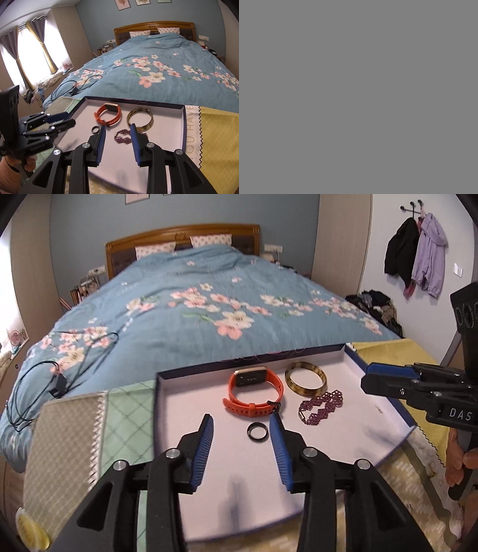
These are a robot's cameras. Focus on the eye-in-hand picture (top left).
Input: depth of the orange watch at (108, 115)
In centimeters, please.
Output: approx. 26.1 cm
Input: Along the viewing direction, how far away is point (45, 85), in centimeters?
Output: approx. 165.4 cm
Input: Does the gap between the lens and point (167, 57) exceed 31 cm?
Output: yes
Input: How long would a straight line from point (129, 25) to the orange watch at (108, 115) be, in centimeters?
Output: approx. 222.3 cm
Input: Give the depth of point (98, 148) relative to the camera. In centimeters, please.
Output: approx. 7.6 cm
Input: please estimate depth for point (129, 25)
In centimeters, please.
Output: approx. 173.3 cm
